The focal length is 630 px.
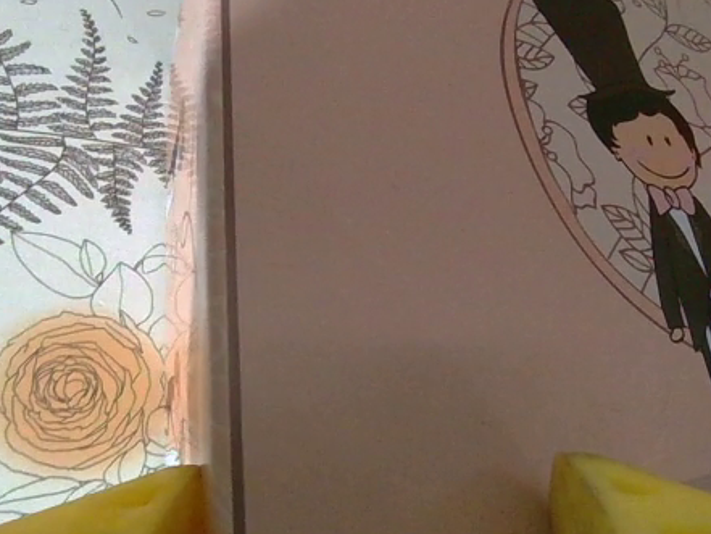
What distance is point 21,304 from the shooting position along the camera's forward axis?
15.8cm

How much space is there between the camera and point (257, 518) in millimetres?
79

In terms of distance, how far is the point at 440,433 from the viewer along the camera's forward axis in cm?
9.1

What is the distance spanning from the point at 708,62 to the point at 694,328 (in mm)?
81

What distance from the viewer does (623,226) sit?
0.403ft

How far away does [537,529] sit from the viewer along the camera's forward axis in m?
0.091

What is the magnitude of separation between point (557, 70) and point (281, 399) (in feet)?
0.310

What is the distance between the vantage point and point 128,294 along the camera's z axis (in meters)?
0.169

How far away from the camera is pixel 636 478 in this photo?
81 mm

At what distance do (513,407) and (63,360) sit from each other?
114mm

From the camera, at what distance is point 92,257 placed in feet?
0.556

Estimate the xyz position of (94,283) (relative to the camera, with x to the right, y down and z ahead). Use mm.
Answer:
(-69, 4, 167)

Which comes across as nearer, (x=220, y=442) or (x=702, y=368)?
(x=220, y=442)

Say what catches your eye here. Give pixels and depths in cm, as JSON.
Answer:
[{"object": "cloth", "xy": [10, 116], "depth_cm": 17.7}]

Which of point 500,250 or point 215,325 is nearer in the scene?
point 215,325

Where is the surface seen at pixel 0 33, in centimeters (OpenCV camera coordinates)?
(-10.5, -6.9, 18.6)

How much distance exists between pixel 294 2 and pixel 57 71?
107mm
